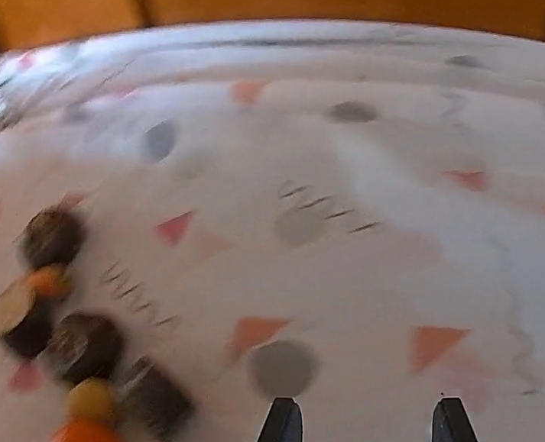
Estimate how far from the lens point [129, 401] is. Use cm.
18.2
Is the camera more than 37 cm away from point [400, 96]? Return a boolean.
false
What distance is point [475, 197] from the camera at? Use cm.
22.2
Estimate the camera's range to point [276, 104]. Use cm.
30.8
Figure out whether point [318, 292] or point [426, 340] is nearer the camera.
point [426, 340]
How far does point [28, 340] lie from the point of view of this shot? Use cm.
23.6
dist point [426, 340] to point [129, 401]? Use cm.
13.4
